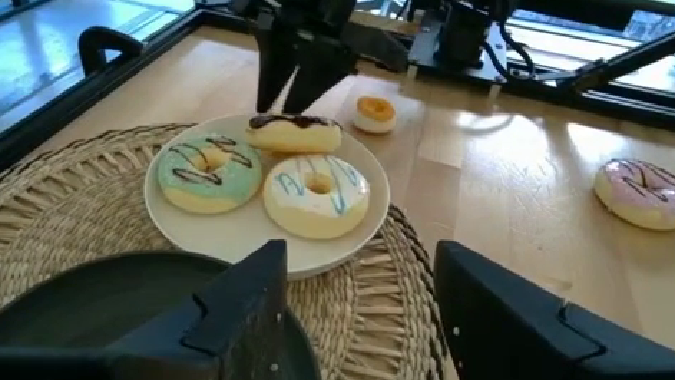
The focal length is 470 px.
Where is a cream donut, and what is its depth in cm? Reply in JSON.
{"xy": [642, 192], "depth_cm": 41.6}
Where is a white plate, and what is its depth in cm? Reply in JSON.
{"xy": [222, 235], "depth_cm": 34.9}
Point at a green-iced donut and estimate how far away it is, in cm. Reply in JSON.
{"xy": [209, 165], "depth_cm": 38.8}
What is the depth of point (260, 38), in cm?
41.9
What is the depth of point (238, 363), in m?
0.070
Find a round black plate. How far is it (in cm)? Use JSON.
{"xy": [75, 313], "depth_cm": 27.7}
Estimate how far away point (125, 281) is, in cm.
29.3
